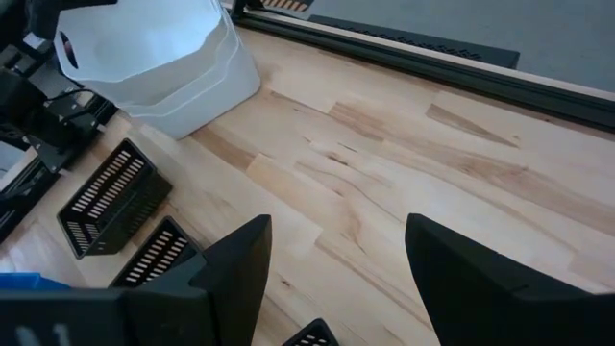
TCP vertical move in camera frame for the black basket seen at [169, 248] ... down
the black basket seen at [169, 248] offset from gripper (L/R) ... left 19.5 centimetres
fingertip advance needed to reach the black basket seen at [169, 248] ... 23.8 centimetres
